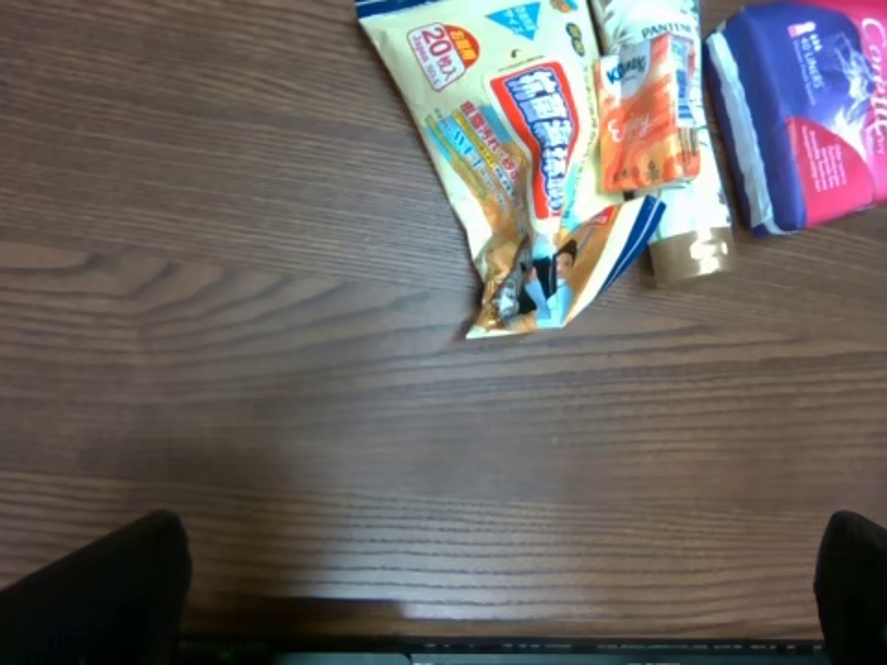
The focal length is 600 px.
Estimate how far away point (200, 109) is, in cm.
33.0
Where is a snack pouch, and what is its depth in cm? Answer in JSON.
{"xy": [486, 58], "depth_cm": 31.7}
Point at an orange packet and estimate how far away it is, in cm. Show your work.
Location: (651, 157)
Opposite edges: (646, 42), (653, 188)
Size in pixels = √((653 - 646)² + (188 - 42)²) = 146 px
Physical size ≈ 7.5 cm
Depth = focal length · physical size / size in pixels = 600 · 7.5 / 146 = 30.8 cm
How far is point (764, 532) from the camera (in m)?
0.400
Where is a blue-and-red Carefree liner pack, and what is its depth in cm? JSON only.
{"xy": [828, 84], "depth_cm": 33.7}
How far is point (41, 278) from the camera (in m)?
0.316
